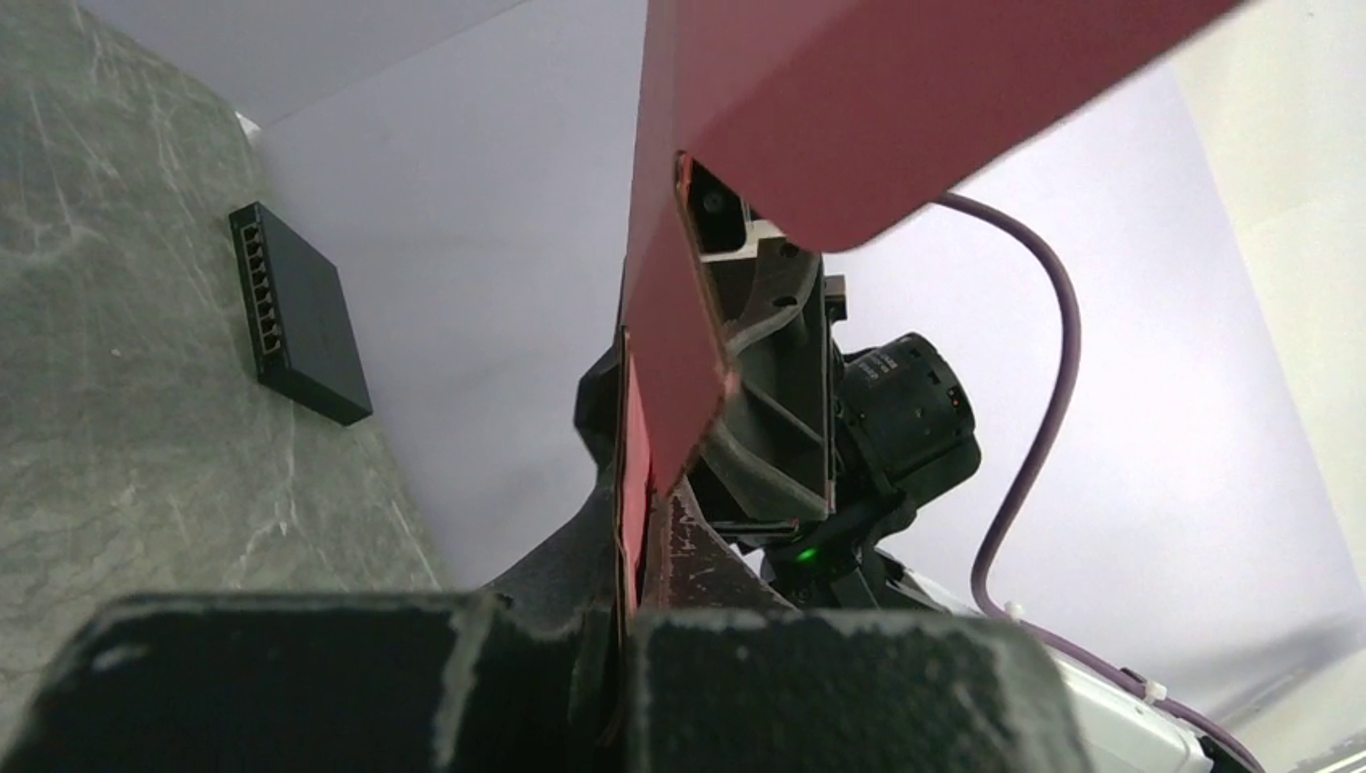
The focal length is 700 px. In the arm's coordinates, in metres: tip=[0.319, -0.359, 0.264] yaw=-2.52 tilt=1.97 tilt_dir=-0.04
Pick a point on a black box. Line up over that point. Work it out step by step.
Black box: pixel (305, 353)
Where the gripper would land: below the image
Error right in the image ~ -0.188 m
Error up in the image ~ 0.347 m
Image right, in the arm's axes = (cos(yaw), sin(yaw)) = (cos(-2.52), sin(-2.52)) = (-0.813, -0.582)
Image up, in the arm's axes = (-sin(yaw), cos(yaw)) = (0.582, -0.813)
Move = error right * image right + error up * image up = -0.188 * (-0.813, -0.582) + 0.347 * (0.582, -0.813) = (0.355, -0.173) m
Goal = tip + move = (0.319, -0.359) + (0.355, -0.173) = (0.674, -0.532) m
Distance to move = sqrt(0.355**2 + (-0.173)**2) = 0.395 m
Lined up to begin with (within 0.02 m)? 0.395 >= 0.02, so no
